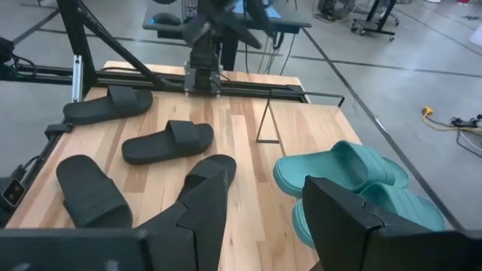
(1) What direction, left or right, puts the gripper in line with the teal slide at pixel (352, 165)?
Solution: For the teal slide at pixel (352, 165), it's right.
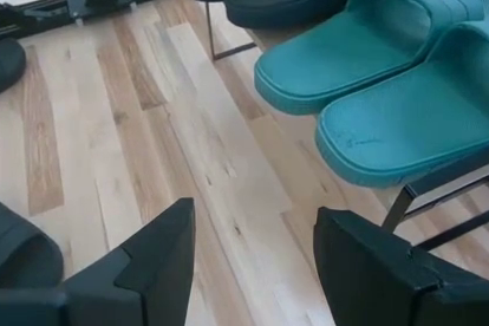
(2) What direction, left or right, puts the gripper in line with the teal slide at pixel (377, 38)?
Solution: For the teal slide at pixel (377, 38), it's right.
